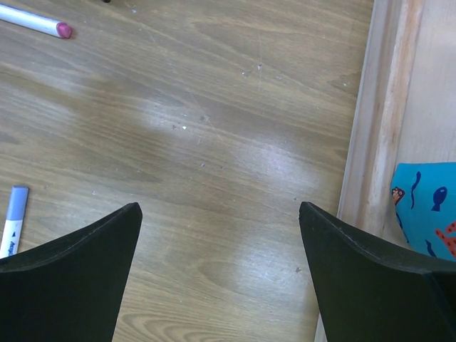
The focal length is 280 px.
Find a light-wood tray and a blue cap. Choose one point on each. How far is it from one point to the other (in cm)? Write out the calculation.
Light-wood tray: pixel (414, 51), depth ≈ 20.4 cm
Blue cap: pixel (19, 192), depth ≈ 25.0 cm
Gap across the image ≈ 34.3 cm
Depth gap = 25.0 - 20.4 = 4.6 cm
Total distance = √(gap across the image² + depth gap²) = √(34.3² + 4.6²) = 34.6 cm
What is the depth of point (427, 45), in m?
0.249
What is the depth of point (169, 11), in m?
0.251
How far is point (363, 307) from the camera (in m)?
0.077
